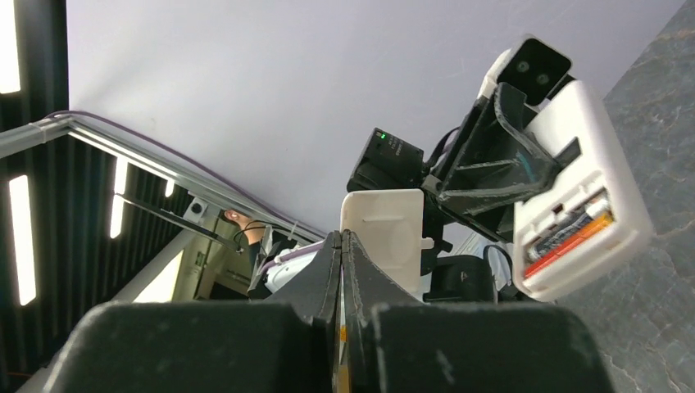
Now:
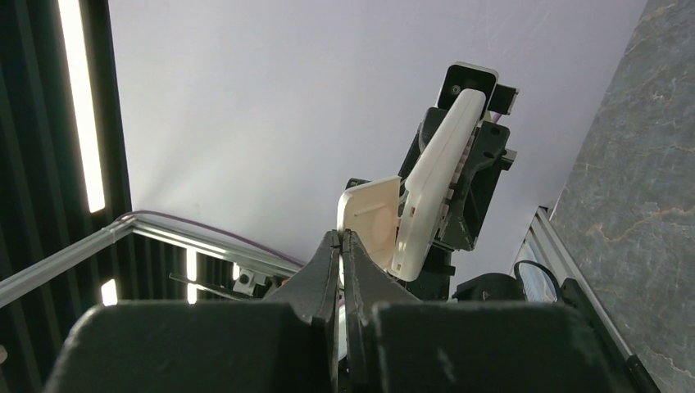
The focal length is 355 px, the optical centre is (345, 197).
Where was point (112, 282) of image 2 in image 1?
[24, 179]
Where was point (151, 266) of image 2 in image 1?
[73, 168]
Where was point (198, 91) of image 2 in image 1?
out of view
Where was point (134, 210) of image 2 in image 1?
[72, 110]
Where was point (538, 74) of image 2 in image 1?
hidden
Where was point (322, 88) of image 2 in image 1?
[323, 20]
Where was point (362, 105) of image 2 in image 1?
[362, 51]
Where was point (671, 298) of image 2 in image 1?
[624, 307]
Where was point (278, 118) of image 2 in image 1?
[265, 42]
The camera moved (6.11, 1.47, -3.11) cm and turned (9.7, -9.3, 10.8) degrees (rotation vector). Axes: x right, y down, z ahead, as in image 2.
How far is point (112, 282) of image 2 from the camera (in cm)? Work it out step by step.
Same point in image 1: (24, 179)
Lens distortion: small
Corrected for the turn = (24, 179) rotated by (-9.7, 9.3, -10.8) degrees = (119, 287)
Parallax in x = 119 − 112 = 7 px, too small to triangulate
Depth ≈ 242.5 cm
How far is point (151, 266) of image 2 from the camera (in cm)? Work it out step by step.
Same point in image 1: (73, 168)
Lens distortion: small
Corrected for the turn = (73, 168) rotated by (-9.7, 9.3, -10.8) degrees = (157, 270)
Parallax in x = 157 − 151 = 6 px, too small to triangulate
Depth ≈ 276.1 cm
